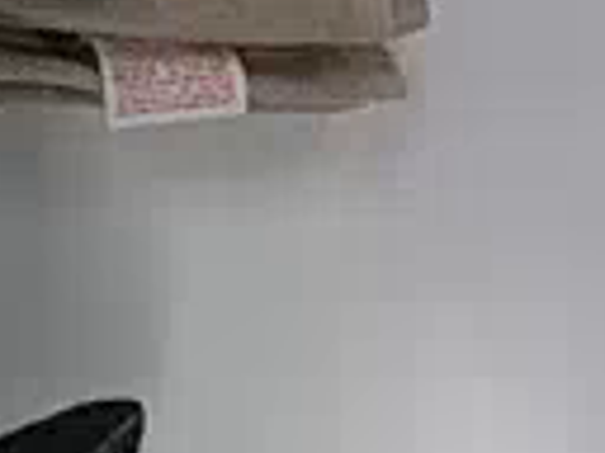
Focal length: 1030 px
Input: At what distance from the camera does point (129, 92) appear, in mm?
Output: The camera is 224 mm from point (129, 92).
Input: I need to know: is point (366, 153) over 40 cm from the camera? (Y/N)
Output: N
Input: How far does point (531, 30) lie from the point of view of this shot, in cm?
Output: Estimated at 28.0 cm.
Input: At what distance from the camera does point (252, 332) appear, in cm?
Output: Around 24.3 cm.
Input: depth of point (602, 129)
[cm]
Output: Its depth is about 29.0 cm.
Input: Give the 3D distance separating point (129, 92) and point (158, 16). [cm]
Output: The distance is about 1.8 cm.
